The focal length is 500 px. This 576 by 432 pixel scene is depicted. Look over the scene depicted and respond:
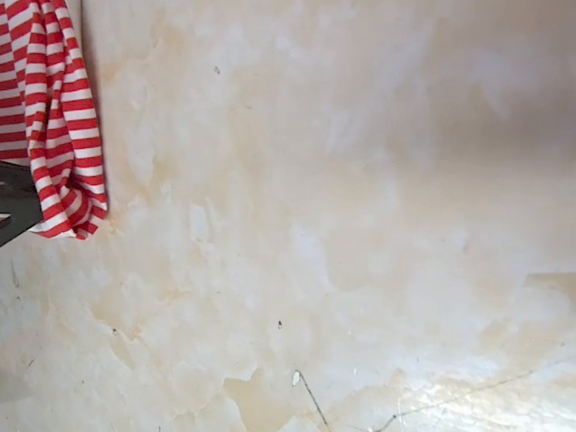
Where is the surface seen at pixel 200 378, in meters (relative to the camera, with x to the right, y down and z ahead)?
(-0.043, 0.076, 0.249)

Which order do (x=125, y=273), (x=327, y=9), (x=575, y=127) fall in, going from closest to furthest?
(x=575, y=127) < (x=327, y=9) < (x=125, y=273)

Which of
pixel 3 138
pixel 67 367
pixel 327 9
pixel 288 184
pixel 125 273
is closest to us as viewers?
pixel 327 9

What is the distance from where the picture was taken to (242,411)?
0.229m

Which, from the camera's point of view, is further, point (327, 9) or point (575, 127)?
point (327, 9)

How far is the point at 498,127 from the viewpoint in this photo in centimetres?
13.4

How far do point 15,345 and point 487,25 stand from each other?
0.428m

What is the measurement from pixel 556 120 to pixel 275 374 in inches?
5.60

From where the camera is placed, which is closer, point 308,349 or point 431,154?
point 431,154

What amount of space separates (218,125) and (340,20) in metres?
0.072

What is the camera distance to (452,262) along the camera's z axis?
0.148m

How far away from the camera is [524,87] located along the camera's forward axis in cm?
12.8

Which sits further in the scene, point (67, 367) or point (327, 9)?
point (67, 367)

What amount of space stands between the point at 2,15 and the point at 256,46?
0.204 metres

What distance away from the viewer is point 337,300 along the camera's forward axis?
0.595 feet

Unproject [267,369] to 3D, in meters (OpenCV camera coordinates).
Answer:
(-0.008, 0.062, 0.213)

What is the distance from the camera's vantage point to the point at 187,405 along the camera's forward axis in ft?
0.854

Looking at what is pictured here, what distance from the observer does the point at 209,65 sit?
21.5 cm

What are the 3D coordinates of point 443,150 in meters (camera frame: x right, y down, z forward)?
(0.047, -0.018, 0.146)

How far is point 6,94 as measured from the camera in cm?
32.6

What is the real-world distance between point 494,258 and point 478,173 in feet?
0.077

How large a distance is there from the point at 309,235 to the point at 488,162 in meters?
0.073

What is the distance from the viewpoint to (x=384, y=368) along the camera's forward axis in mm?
170
